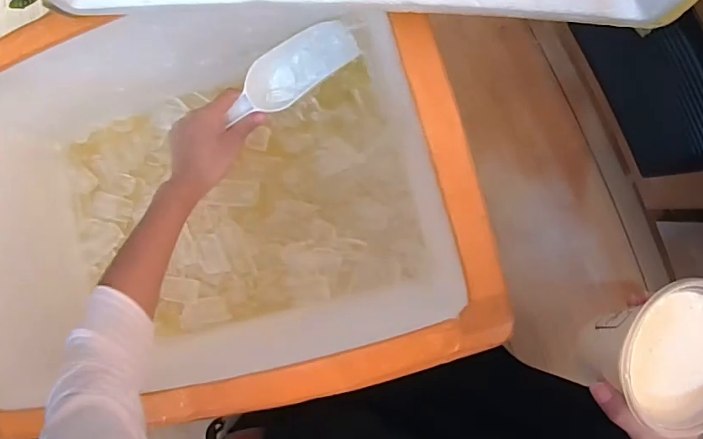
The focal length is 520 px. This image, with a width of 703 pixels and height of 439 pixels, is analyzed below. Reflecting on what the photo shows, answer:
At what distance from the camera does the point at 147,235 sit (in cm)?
45.4

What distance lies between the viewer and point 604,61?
0.568 meters

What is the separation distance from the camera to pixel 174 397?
410 millimetres

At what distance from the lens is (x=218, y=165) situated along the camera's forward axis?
1.731 ft

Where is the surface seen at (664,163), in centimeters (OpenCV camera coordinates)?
(36.6, -5.8, 52.3)

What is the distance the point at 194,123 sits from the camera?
0.521 meters

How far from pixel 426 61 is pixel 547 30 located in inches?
18.81

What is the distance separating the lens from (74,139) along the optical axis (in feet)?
2.284

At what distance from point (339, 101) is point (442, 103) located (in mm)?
323

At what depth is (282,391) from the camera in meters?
0.408

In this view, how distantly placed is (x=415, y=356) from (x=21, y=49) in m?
0.464

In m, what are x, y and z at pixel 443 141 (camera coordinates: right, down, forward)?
(0.072, -0.062, 0.401)

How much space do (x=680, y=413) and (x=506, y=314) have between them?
17.4 centimetres

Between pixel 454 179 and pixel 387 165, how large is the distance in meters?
0.269

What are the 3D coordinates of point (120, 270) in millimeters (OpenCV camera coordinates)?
(-206, 49, 429)

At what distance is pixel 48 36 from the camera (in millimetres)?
414

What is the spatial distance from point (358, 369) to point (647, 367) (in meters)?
0.225

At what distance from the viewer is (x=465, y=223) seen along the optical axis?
0.402 metres
